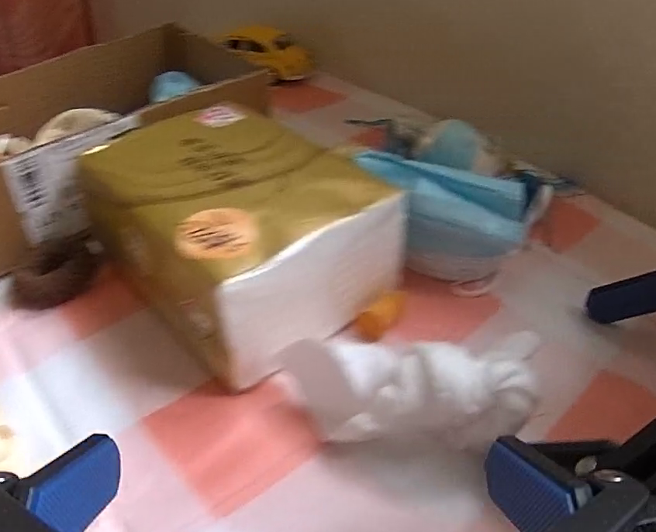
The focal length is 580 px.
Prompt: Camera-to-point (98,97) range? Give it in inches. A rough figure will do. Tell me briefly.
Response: 16 in.

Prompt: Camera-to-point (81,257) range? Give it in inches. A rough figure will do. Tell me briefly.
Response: 11 in.

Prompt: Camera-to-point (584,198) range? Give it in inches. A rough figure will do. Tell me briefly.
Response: 14 in.

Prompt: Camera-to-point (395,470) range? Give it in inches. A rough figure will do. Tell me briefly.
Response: 8 in.

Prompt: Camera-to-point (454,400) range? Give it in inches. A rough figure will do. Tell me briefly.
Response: 7 in.

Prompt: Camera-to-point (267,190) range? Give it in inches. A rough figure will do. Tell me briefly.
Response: 9 in.

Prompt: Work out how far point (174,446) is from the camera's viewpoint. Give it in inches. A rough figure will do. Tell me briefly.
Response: Roughly 8 in.

